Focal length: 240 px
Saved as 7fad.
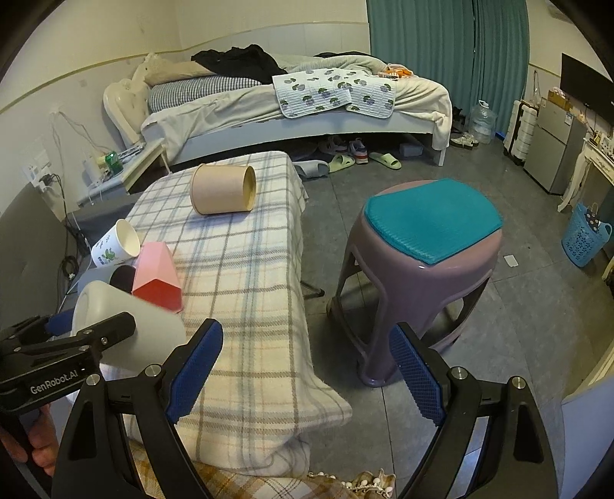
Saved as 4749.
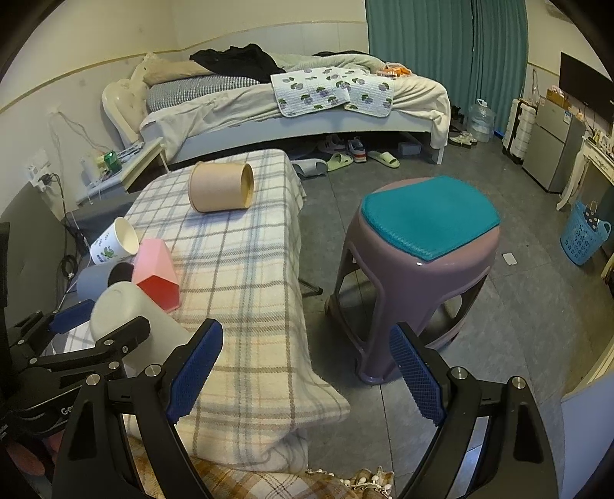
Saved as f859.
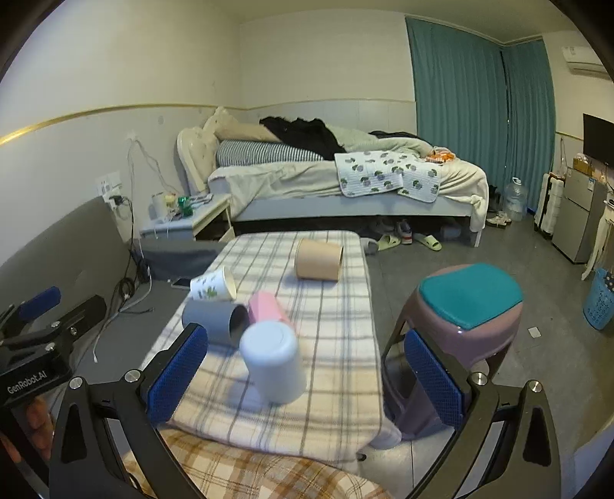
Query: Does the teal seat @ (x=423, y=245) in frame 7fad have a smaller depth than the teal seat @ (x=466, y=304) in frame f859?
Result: Yes
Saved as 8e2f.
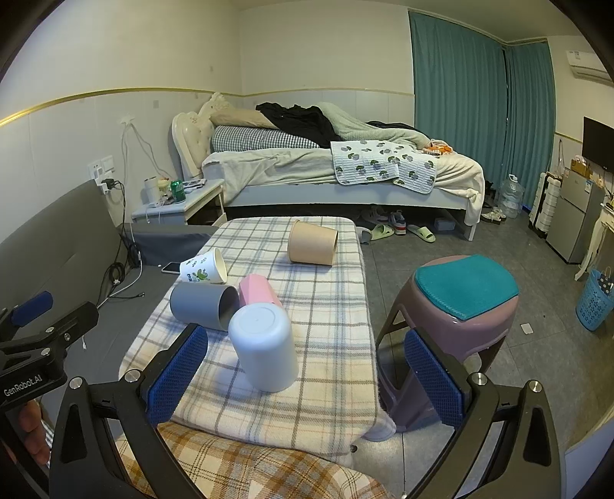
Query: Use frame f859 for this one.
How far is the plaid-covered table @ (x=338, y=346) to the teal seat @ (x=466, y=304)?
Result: About 32.4 centimeters
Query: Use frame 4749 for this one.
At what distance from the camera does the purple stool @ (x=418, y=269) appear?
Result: About 33.1 centimeters
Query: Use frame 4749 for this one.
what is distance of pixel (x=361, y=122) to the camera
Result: About 116.6 centimeters
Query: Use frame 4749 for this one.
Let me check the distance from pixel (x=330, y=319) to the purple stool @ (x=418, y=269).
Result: About 50.0 centimeters
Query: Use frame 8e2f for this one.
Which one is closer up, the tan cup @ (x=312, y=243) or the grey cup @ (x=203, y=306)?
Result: The grey cup
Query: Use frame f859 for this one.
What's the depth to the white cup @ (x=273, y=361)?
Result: About 22.6 centimeters
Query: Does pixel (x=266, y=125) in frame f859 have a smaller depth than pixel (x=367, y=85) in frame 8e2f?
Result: Yes
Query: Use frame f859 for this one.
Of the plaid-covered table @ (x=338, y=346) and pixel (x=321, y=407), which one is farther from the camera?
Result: The plaid-covered table @ (x=338, y=346)
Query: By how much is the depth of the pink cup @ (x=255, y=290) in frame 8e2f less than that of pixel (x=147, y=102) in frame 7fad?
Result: 73.3 centimeters
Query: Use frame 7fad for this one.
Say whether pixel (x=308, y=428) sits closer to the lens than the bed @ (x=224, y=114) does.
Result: Yes
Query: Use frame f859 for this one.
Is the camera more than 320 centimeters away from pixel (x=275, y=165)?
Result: No
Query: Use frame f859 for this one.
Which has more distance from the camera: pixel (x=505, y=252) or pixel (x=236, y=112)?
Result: Pixel (x=236, y=112)
